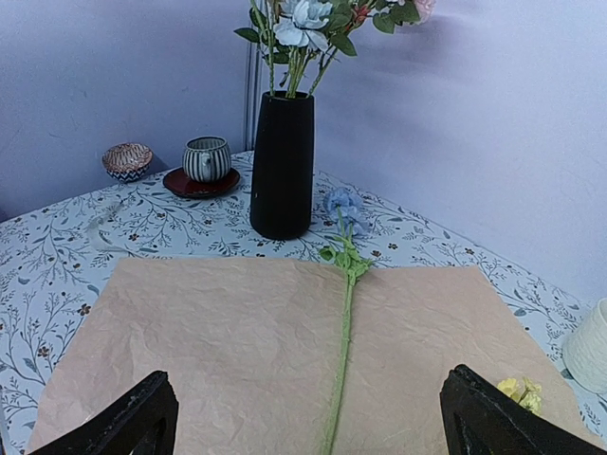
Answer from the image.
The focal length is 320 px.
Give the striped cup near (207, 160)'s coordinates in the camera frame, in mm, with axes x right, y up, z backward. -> (-179, 119, -566)
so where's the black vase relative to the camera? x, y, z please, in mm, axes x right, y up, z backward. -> (-30, 88, -431)
